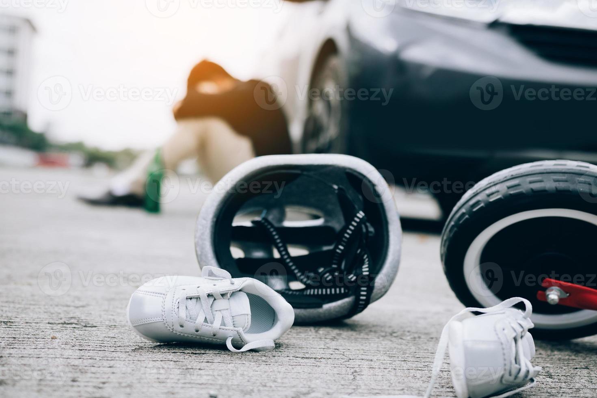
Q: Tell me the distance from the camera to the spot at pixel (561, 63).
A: Around 1.059m.
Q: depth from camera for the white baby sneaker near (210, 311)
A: Around 0.683m.
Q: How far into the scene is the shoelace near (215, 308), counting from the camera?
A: Somewhere near 0.684m.
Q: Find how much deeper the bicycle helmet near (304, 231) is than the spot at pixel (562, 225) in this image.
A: Something like 0.121m.
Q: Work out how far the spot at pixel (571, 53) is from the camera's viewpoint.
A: It's about 1.059m away.
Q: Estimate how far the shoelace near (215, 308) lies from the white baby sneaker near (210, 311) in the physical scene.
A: ~0.005m
